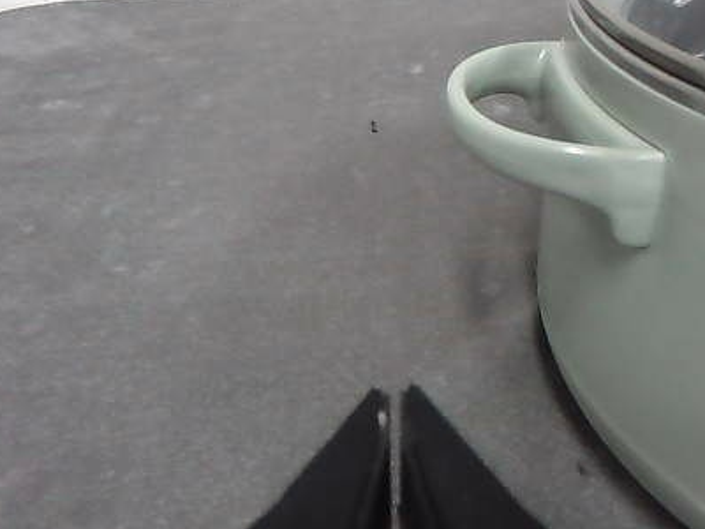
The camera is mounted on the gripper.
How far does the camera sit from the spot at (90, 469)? ~285 millimeters.
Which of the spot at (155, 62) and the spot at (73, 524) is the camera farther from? The spot at (155, 62).
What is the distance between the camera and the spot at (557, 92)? ~210 millimeters.
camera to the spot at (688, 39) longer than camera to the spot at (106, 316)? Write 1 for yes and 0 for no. 0
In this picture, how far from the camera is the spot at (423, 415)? ~118 millimeters.
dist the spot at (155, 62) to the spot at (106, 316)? ~304 millimeters.
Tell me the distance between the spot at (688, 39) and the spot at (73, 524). ~265 millimeters.
